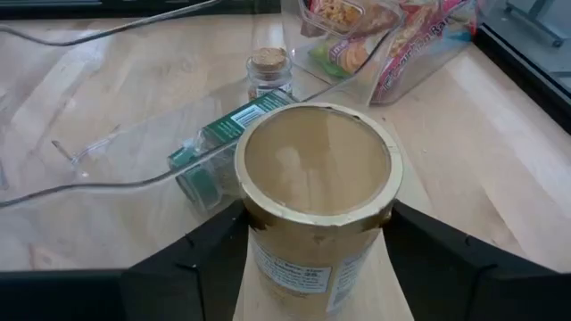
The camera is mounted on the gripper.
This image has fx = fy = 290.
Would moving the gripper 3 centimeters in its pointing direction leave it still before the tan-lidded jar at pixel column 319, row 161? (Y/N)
N

